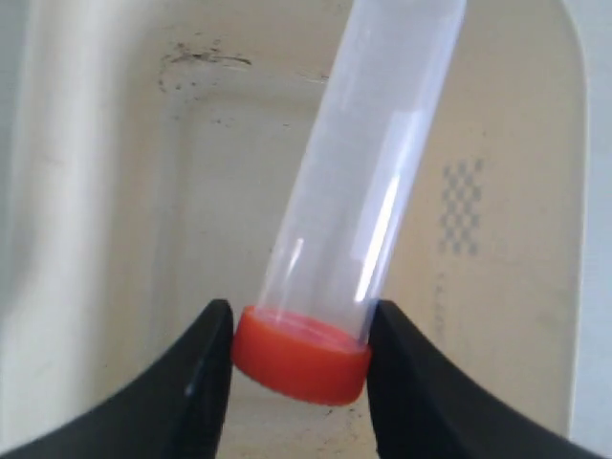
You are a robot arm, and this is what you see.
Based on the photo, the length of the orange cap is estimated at 3.0 cm.
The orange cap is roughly 1.7 cm across.
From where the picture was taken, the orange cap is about 9.5 cm away.
